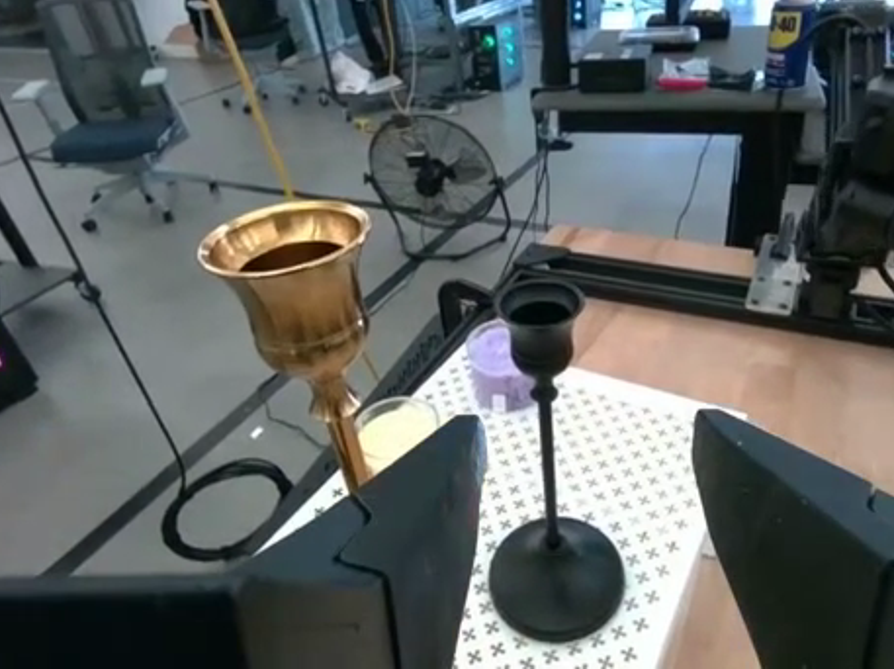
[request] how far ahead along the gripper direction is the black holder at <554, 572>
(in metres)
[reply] 0.150 m
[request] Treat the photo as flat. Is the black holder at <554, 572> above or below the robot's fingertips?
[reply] below
